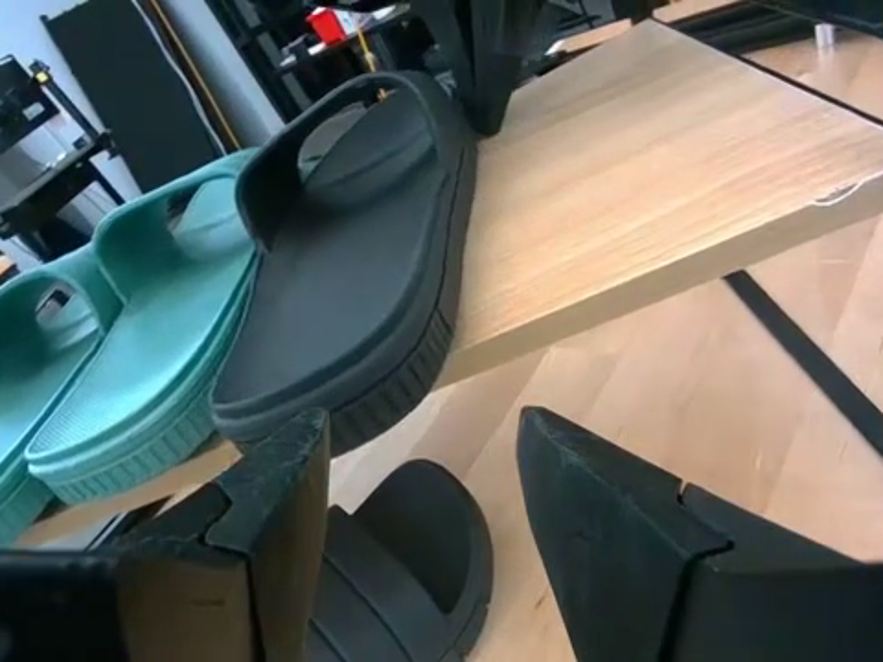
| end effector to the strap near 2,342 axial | 0.21 m |
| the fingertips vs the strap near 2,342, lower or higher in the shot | Lower |
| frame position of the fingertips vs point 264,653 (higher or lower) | Higher |
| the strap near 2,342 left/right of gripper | Left |
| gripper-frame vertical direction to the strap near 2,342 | Down |
